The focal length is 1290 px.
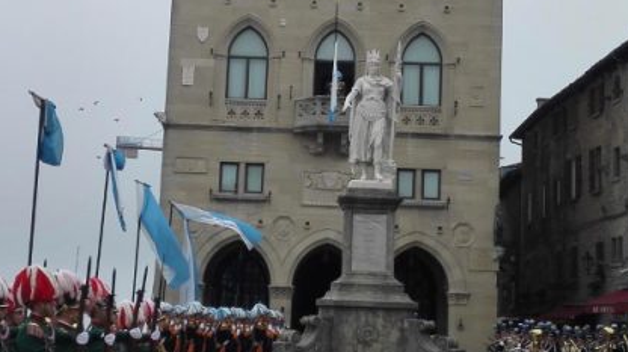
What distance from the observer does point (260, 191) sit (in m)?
44.6

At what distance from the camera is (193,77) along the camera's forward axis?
147ft

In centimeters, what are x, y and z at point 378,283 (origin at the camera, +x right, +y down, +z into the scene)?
(109, 181, 2187)

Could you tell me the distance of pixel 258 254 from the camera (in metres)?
45.8

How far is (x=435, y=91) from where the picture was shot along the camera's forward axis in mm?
45321

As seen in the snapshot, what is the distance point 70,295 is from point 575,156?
4213 cm

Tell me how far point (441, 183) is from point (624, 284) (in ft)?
23.1

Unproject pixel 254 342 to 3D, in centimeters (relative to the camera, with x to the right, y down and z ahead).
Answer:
(-160, 446, 3492)

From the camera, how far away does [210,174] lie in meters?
44.4

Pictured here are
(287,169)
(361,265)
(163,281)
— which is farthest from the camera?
(287,169)

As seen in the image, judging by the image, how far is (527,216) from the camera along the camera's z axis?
6265 cm

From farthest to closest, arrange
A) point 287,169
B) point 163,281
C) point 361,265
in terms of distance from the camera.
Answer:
point 287,169
point 163,281
point 361,265

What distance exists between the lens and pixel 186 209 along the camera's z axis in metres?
38.6

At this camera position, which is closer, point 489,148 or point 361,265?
point 361,265

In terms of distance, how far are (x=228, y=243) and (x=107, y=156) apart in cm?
1994

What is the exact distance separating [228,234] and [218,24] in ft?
24.0

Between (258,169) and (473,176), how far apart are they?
7.45 metres

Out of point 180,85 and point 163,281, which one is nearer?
point 163,281

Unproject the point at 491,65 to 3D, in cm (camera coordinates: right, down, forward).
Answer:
(626, -389, 4522)

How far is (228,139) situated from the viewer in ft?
147

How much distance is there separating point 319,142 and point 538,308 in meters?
18.0

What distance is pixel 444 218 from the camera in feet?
146
